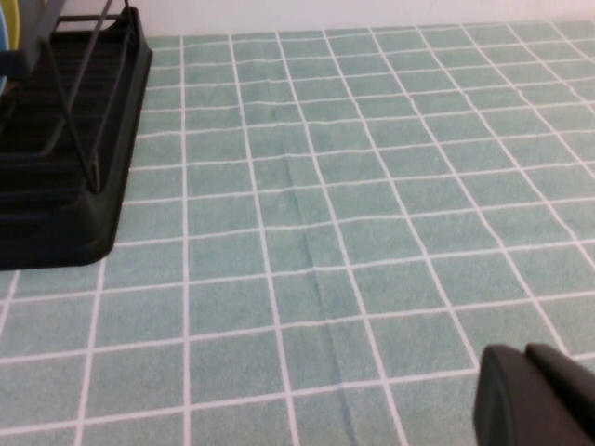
### From the camera, how far is the spot at pixel (199, 42)? Round it.
58 cm

### Depth of the spot at pixel (221, 28) from the viewer? Round it.
59 cm

### ok so the spot at pixel (352, 424) and the spot at pixel (410, 295), which one is further away from the camera in this shot
The spot at pixel (410, 295)

### Depth-wise, which is further back, the spot at pixel (264, 338) or the spot at pixel (476, 39)?
The spot at pixel (476, 39)

### distance camera the spot at pixel (173, 15)
Round it.
58 cm

